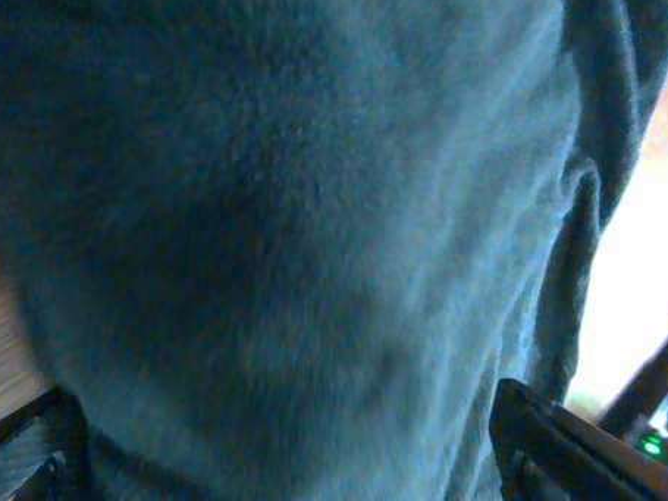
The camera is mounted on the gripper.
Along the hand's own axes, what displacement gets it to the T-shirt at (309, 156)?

0.2 in to the right, 1.6 in up, 1.6 in forward

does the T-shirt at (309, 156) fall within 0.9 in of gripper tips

no

